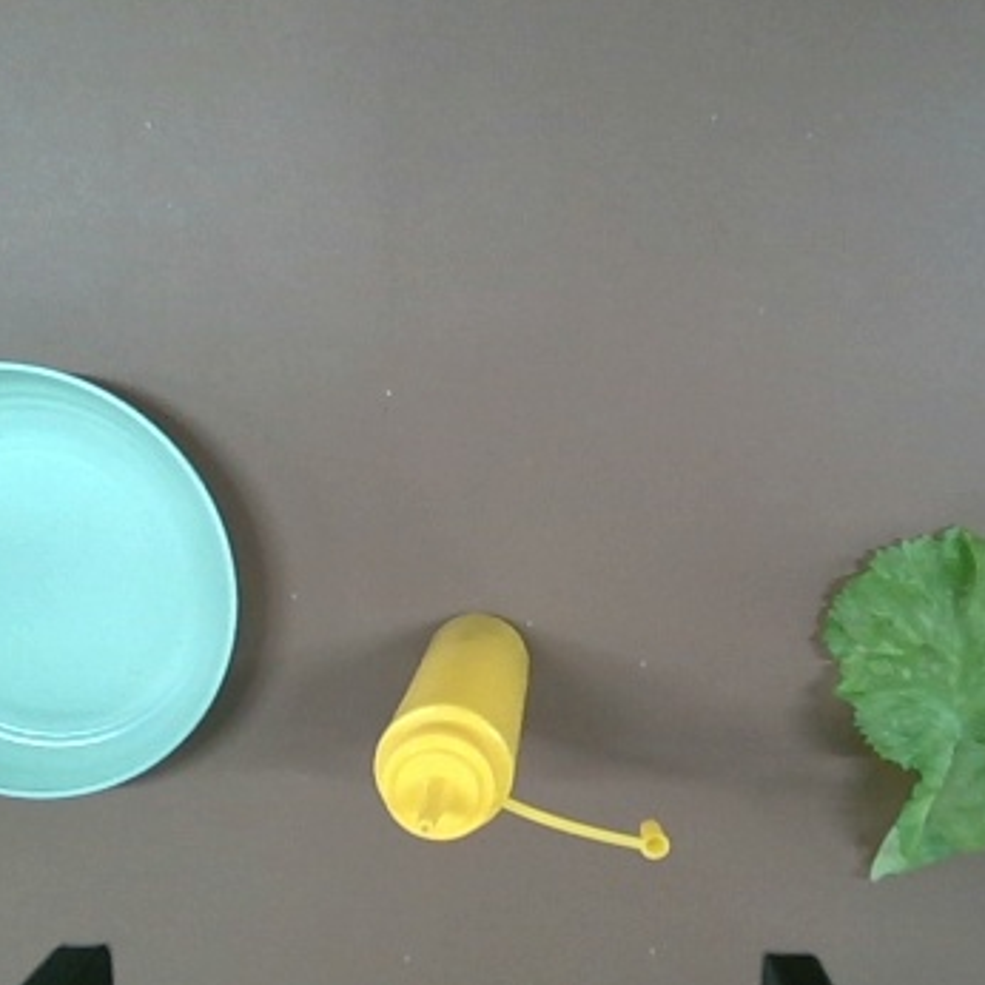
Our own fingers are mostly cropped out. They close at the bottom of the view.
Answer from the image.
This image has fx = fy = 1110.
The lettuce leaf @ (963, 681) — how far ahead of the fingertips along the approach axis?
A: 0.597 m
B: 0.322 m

B

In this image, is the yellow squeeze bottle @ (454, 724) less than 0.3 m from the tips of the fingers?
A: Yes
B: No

A

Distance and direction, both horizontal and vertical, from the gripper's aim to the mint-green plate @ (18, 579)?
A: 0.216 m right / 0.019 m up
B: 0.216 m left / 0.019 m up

B

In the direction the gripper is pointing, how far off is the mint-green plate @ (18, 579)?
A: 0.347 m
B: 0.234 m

A

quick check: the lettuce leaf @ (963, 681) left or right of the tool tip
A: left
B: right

B

